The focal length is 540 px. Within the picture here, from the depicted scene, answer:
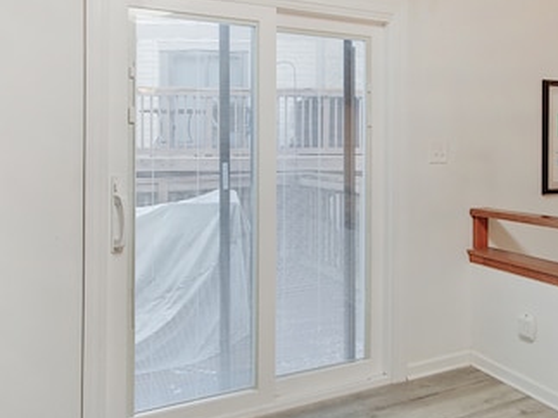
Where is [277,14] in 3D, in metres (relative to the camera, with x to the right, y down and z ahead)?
(0.00, -0.89, 2.39)

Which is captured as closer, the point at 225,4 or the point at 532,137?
the point at 225,4

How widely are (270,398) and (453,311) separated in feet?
3.48

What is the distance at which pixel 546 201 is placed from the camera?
9.86ft

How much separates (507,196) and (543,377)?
95cm

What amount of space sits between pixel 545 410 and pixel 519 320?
0.40 metres

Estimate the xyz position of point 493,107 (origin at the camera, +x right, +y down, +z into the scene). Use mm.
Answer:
(1178, -556, 2800)

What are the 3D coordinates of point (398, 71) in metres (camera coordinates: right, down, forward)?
(0.60, -0.69, 2.57)

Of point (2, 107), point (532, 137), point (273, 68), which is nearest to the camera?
point (2, 107)

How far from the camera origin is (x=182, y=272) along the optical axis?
2421mm

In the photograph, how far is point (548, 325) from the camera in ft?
8.01

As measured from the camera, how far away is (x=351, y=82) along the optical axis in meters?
2.62

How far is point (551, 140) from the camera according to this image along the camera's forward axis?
116 inches

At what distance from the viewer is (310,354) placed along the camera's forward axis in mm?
2692

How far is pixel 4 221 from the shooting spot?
2083 millimetres

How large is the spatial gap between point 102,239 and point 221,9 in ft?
3.45

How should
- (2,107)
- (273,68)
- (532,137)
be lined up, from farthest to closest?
(532,137) > (273,68) > (2,107)

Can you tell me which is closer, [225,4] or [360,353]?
[225,4]

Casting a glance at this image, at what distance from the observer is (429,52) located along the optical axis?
2.63 metres

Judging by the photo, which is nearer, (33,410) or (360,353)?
(33,410)

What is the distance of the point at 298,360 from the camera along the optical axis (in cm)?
267

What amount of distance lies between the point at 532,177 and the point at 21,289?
2.55 meters

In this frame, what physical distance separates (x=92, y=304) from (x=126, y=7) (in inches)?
45.7
